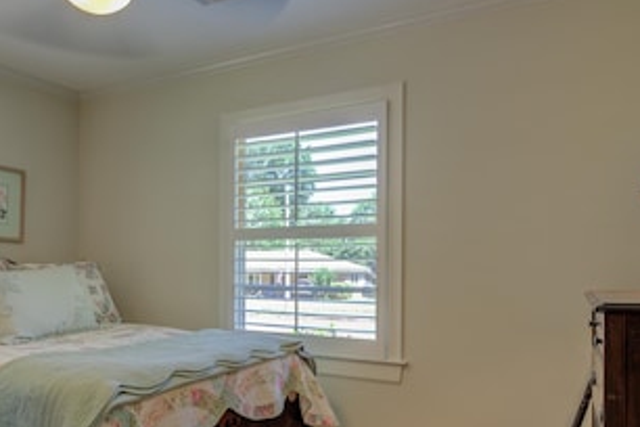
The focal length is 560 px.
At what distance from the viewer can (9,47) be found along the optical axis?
320 centimetres

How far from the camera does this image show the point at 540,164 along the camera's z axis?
9.05 feet

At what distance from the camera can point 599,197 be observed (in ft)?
8.67

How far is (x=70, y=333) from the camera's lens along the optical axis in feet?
9.12

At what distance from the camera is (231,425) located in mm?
2183

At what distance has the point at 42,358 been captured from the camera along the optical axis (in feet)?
6.33

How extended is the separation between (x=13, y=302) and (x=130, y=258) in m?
1.20

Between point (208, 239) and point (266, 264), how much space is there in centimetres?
47

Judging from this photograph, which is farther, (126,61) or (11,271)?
(126,61)

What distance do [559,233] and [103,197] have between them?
9.70 feet

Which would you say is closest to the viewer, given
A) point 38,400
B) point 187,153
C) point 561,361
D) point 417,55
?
point 38,400

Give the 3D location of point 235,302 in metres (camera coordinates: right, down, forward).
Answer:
(-0.54, 0.56, 3.35)

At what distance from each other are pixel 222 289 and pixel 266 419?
113cm

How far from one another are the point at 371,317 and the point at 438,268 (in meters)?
0.44

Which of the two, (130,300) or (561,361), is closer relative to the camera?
(561,361)

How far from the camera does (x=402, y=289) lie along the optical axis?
9.66 ft

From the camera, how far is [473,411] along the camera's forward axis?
108 inches

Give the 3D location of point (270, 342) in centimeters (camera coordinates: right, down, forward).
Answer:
(-25, 65, 268)

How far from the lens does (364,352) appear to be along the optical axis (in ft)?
9.80

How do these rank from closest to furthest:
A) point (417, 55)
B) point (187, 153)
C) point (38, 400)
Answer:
1. point (38, 400)
2. point (417, 55)
3. point (187, 153)

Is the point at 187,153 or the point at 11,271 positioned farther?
the point at 187,153

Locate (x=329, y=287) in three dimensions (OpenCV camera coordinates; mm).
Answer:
(37, 432, 3110)

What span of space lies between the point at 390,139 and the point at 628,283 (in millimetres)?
1299
